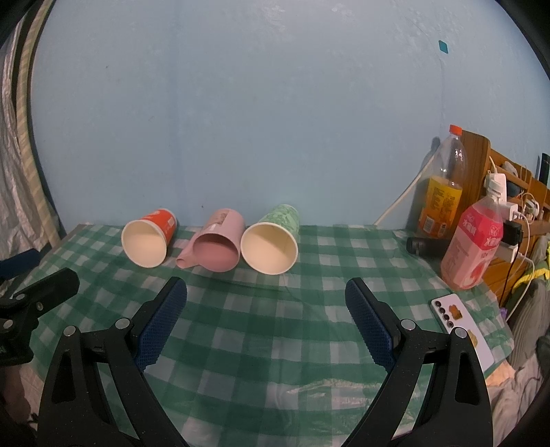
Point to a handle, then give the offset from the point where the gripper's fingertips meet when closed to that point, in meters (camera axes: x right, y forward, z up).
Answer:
[189,257], offset (-0.124, 0.189, -0.017)

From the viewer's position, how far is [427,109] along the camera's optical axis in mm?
307

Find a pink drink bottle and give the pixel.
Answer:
[475,248]

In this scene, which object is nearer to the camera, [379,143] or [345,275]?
[345,275]

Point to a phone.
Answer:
(471,326)

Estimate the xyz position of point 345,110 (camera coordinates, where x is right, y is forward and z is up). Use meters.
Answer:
(0.145, 0.332, 0.209)

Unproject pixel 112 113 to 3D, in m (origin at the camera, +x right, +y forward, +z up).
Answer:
(-0.336, 0.325, 0.240)

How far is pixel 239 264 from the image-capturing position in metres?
0.35

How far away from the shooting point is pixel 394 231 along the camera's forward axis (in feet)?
1.41

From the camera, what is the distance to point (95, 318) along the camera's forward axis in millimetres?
211

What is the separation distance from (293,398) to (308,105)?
0.43 m

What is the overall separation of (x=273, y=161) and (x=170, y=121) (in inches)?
8.56

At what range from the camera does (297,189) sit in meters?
0.41

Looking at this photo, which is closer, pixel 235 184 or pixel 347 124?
pixel 347 124

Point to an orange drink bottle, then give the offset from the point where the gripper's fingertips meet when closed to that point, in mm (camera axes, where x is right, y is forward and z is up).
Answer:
[443, 192], offset (359, 187, 99)

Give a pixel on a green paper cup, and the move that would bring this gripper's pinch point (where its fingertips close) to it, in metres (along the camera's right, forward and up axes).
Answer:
[271,242], offset (0.007, 0.232, 0.004)

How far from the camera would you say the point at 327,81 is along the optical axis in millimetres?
307

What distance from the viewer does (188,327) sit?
23.4 cm

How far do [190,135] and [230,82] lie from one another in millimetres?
126

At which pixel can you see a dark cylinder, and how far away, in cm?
(426,246), 34.0 cm

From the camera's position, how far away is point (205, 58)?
0.29 m

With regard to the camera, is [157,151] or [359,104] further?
[157,151]

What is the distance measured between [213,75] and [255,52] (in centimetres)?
8.7
